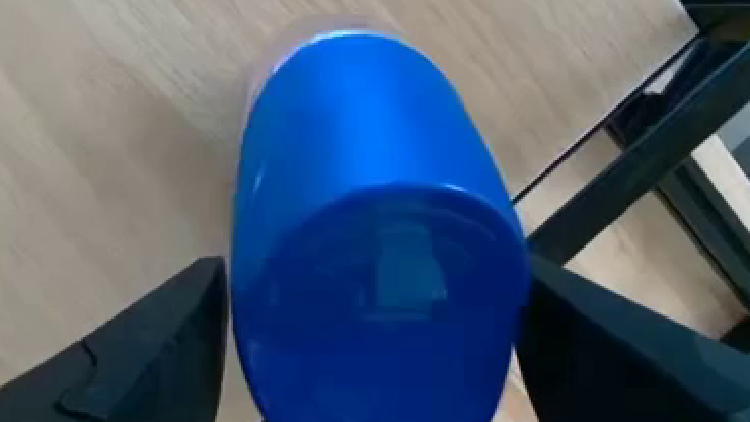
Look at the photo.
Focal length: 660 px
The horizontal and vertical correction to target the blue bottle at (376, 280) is 0.3 centimeters to the left and 1.4 centimeters up.
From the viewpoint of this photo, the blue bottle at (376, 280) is 8.2 centimeters away.
